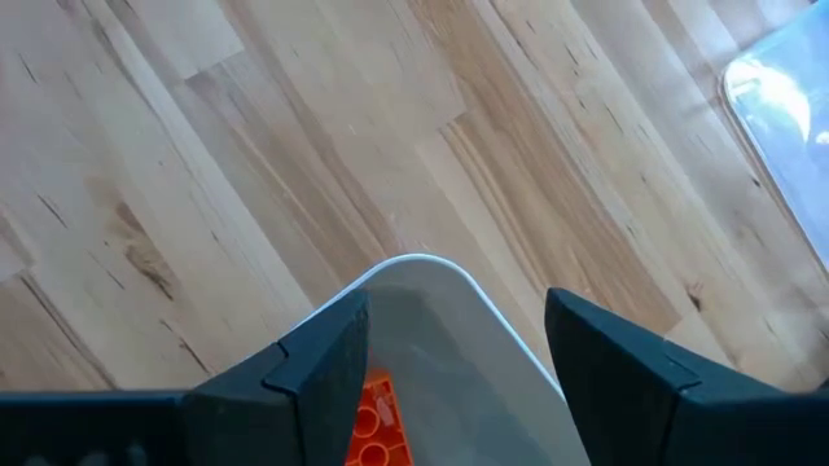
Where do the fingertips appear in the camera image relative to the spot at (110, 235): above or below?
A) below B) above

A)

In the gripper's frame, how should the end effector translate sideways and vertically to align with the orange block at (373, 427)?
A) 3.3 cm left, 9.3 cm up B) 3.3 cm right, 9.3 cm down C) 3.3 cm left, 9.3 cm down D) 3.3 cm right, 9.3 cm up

C)

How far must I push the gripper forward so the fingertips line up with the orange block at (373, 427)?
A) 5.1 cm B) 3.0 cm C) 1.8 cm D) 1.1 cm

A)

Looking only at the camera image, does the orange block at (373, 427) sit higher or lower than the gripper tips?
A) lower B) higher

A)

